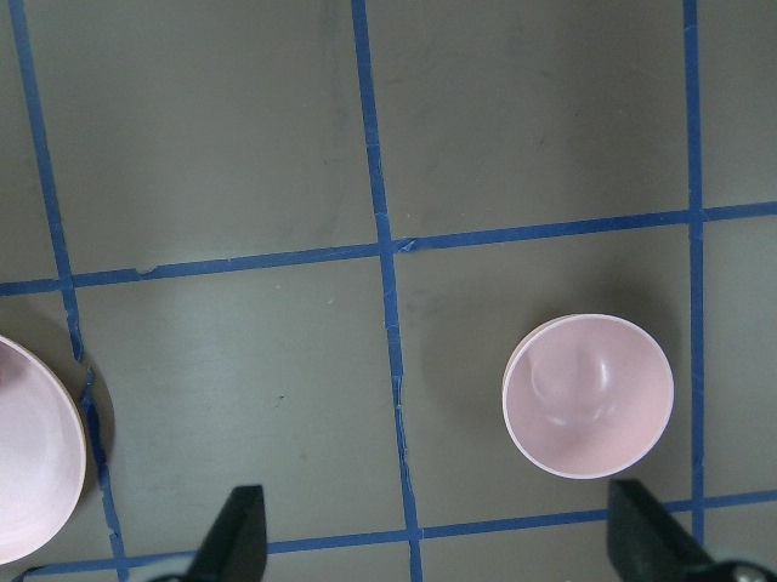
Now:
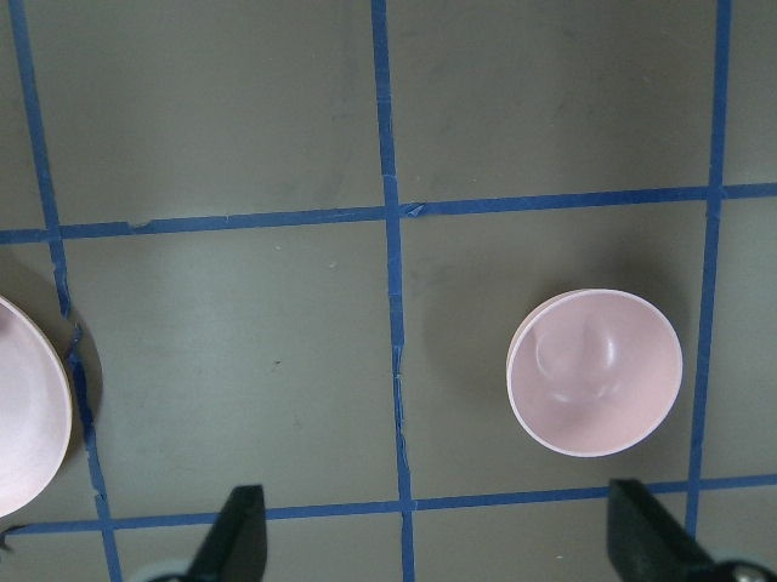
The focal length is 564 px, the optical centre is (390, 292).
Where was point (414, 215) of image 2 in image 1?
[407, 250]
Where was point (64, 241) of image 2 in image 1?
[76, 290]
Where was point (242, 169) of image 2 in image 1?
[241, 214]
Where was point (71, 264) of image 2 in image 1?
[82, 311]
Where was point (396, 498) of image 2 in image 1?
[403, 528]
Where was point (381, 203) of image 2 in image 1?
[375, 240]
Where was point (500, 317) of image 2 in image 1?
[495, 344]
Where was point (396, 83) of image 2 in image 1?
[383, 127]
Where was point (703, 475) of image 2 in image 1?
[706, 494]
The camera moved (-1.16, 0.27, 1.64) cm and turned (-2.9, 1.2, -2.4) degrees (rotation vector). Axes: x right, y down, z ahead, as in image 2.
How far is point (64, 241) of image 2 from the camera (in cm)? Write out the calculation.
In image 1: (76, 290)
Lens distortion: small
Corrected for the turn = (76, 290) rotated by (2.9, -1.2, 2.4) degrees = (61, 248)
Disparity in y = 248 - 241 = 7 px, too small to triangulate
Depth: about 40.2 cm
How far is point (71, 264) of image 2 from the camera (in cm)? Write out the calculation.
In image 1: (82, 311)
Lens distortion: small
Corrected for the turn = (82, 311) rotated by (2.9, -1.2, 2.4) degrees = (67, 269)
Disparity in y = 269 - 264 = 5 px, too small to triangulate
Depth: about 40.6 cm
